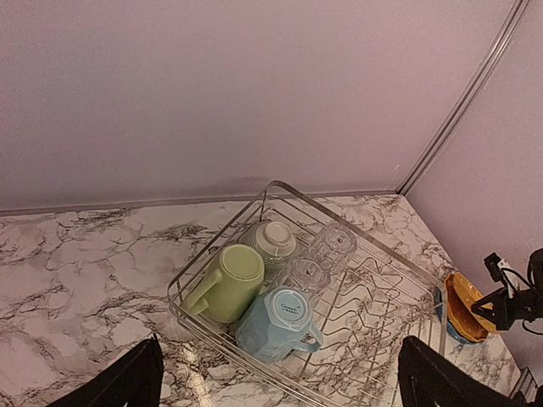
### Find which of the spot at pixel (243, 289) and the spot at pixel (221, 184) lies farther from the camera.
the spot at pixel (221, 184)

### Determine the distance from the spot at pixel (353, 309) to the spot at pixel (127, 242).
16.9 inches

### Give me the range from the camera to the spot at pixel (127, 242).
17.7 inches

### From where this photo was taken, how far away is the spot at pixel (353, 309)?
20.1 inches

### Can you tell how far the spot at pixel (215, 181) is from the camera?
23.0 inches

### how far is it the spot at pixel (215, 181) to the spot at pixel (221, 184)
0.6 inches

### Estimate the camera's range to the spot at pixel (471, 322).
20.5 inches

